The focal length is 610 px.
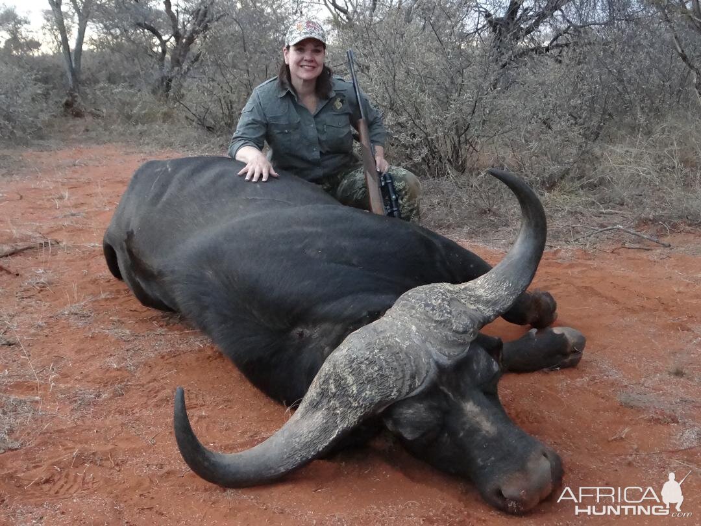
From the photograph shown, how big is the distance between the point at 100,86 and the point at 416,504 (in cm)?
1340

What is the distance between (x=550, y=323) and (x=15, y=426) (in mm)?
2610

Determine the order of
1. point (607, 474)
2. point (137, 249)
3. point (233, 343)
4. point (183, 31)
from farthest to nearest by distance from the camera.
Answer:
point (183, 31)
point (137, 249)
point (233, 343)
point (607, 474)

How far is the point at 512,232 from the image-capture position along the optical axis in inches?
196

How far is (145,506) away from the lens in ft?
6.87

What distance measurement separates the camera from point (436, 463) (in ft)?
6.95

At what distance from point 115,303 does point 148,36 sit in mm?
11209

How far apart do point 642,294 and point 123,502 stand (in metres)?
3.08

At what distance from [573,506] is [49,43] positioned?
70.3 feet

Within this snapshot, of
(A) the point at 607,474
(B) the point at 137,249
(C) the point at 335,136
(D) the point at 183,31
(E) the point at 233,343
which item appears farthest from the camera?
(D) the point at 183,31

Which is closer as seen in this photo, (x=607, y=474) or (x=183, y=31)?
(x=607, y=474)

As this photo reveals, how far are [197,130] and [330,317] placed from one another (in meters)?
8.27

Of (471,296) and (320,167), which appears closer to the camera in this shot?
(471,296)

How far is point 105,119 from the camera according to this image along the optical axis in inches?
474

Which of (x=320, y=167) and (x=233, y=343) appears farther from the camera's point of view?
(x=320, y=167)

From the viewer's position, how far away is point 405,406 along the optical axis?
2016 mm

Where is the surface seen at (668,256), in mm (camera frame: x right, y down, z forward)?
(2226, -43, 4289)

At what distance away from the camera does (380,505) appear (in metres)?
2.06

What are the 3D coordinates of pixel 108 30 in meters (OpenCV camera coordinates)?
(-5.44, -5.21, 13.77)

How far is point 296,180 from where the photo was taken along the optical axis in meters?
3.60

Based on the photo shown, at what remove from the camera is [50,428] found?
2.56 m

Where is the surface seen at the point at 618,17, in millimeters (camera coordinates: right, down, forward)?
(3377, -3092, 7719)

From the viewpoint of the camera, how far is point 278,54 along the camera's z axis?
9758 millimetres
